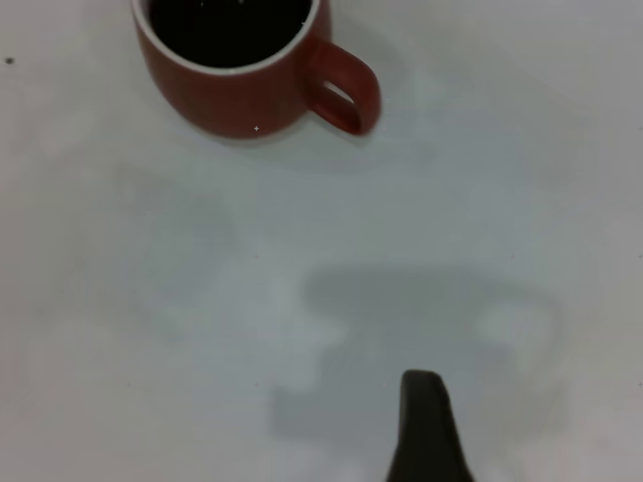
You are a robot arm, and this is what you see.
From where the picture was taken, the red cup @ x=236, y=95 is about 0.277m away.
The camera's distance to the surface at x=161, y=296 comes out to 0.329m.
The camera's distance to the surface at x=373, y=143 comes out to 0.349m.
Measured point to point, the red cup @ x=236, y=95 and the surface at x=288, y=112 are 0.042m apart.
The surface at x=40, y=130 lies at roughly 0.337m from the camera.
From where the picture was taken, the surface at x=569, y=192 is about 0.354m away.
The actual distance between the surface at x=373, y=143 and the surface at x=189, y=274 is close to 0.127m.
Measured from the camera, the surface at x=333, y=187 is 0.344m away.
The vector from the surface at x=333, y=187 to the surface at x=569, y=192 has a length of 0.136m.
